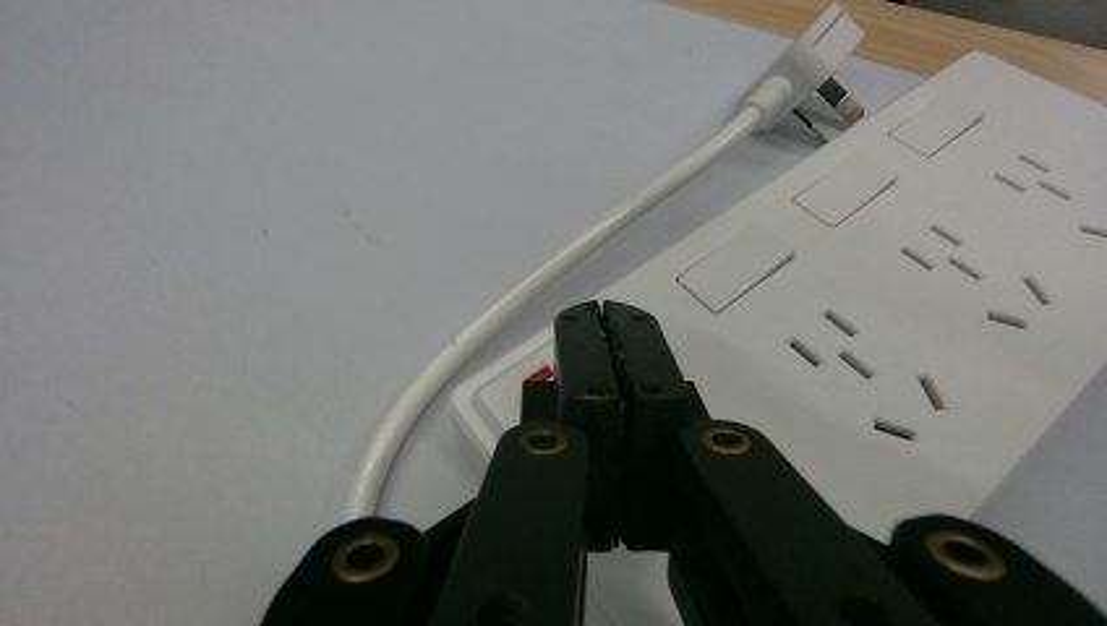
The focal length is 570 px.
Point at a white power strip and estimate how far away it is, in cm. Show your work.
Position in the image: (878, 306)
Edges: (819, 153), (1018, 456)
Size in the image = sqrt((1018 - 819)**2 + (456 - 153)**2) = 363 px
Actual size ~ 9.1 cm
Distance from the camera = focal length * actual size / size in the image = 570 * 9.1 / 363 = 14.3 cm
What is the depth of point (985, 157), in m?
0.162
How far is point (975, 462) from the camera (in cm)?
11.2
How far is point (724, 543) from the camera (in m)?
0.059
